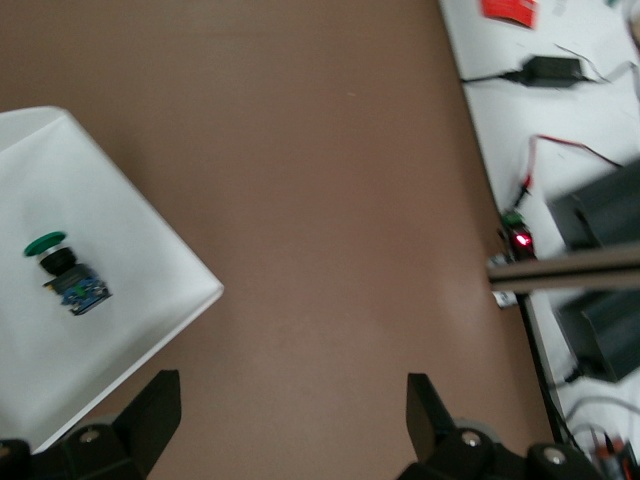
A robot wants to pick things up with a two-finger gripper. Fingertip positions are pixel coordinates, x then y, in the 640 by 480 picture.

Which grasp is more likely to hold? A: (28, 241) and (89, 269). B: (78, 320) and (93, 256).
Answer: B

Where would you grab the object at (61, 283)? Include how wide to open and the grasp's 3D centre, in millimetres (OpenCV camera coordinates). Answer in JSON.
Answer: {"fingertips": [[44, 294], [98, 256]], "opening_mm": 59, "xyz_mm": [-250, 34, 383]}

